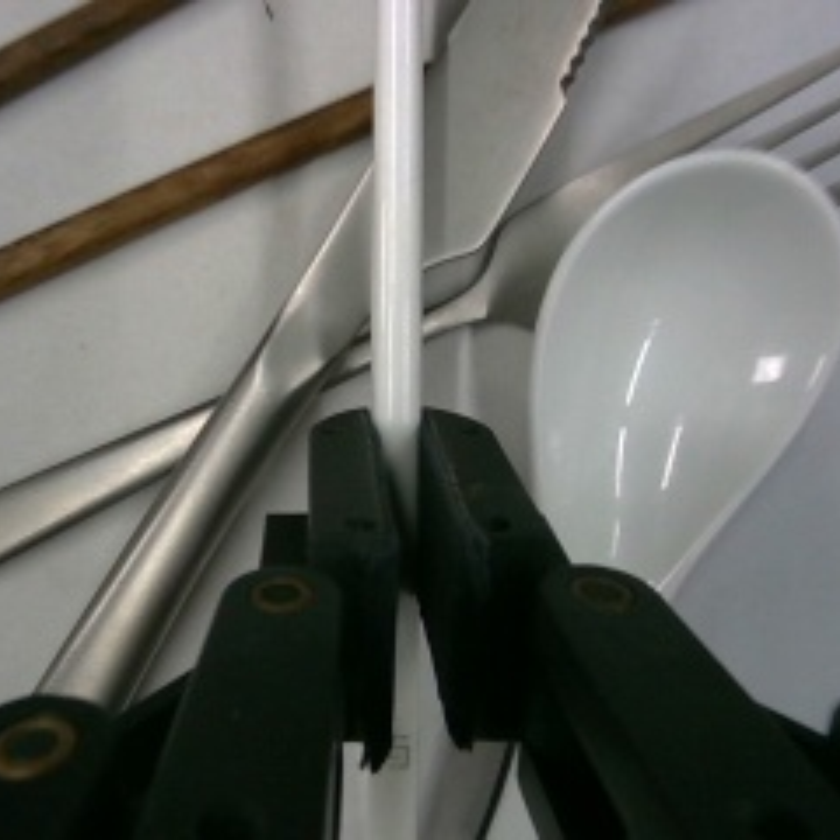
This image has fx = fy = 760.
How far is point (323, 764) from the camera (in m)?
0.05
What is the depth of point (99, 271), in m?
0.13
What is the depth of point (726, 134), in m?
0.12
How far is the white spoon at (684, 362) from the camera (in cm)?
10.9
